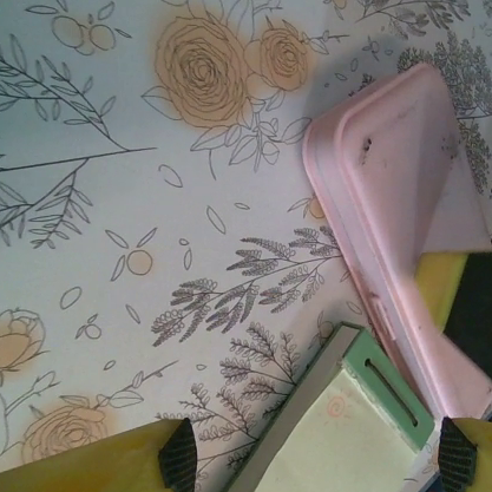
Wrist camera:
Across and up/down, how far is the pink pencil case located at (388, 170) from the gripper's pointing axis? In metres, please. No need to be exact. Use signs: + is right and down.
(0.03, -0.02)

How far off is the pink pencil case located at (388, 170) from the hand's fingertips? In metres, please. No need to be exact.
0.14

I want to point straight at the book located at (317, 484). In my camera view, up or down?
down

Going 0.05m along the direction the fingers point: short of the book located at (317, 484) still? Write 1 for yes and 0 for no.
1

